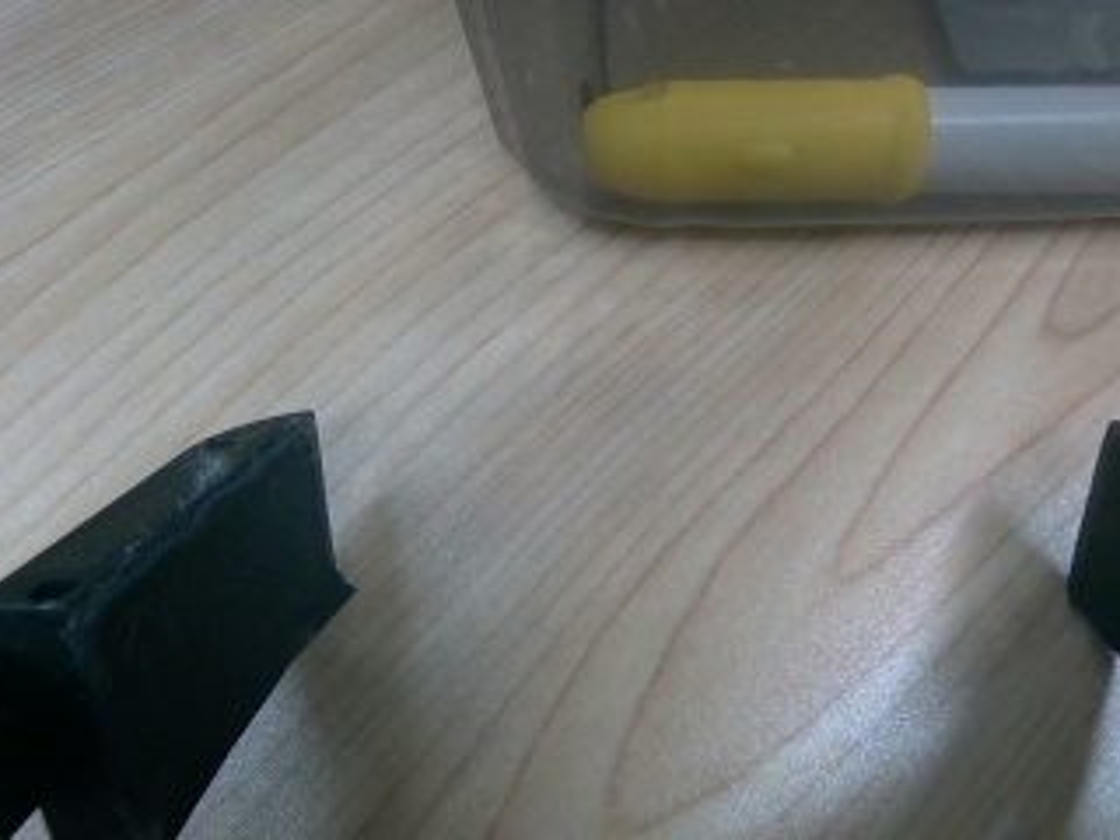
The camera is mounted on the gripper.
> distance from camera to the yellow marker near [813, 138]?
Close to 10.2 cm.
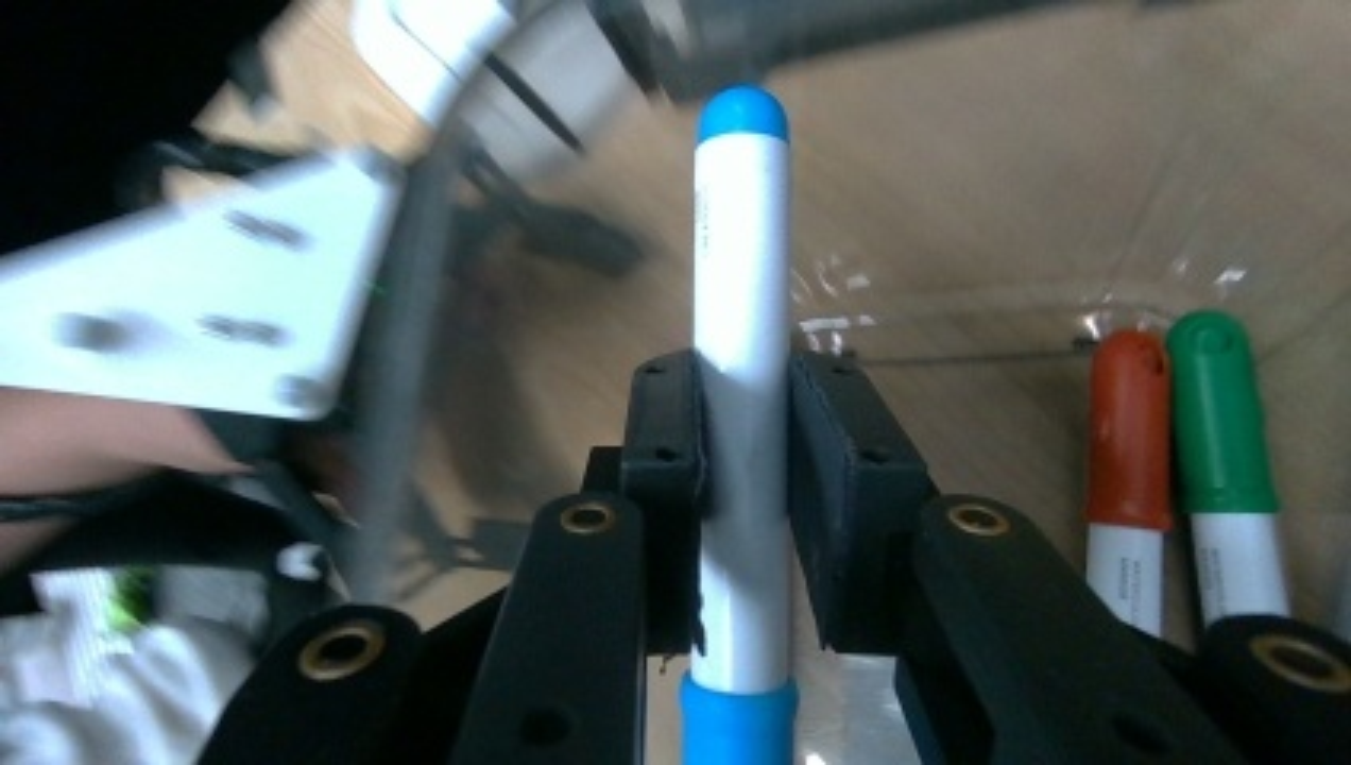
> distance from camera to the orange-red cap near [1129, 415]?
Close to 16.0 cm.
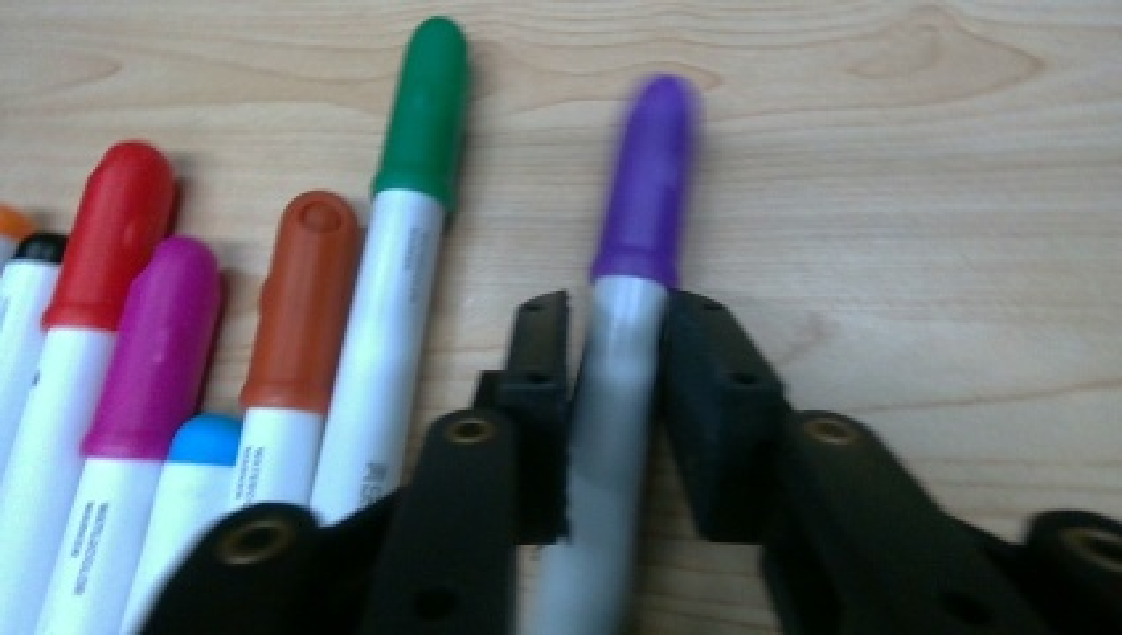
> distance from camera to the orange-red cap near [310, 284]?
Close to 11.5 cm.
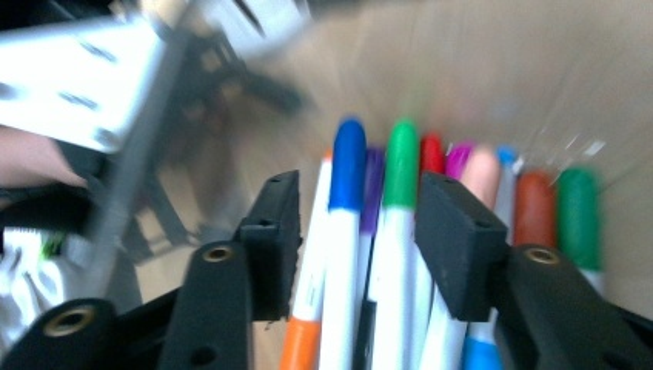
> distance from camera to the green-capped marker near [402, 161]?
Close to 16.5 cm.
